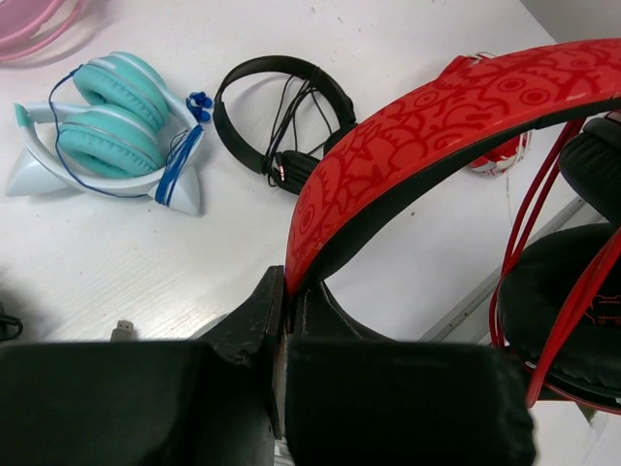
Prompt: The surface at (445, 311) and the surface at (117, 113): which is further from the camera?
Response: surface at (445, 311)

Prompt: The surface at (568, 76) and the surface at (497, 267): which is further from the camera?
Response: surface at (497, 267)

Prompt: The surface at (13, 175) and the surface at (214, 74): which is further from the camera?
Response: surface at (214, 74)

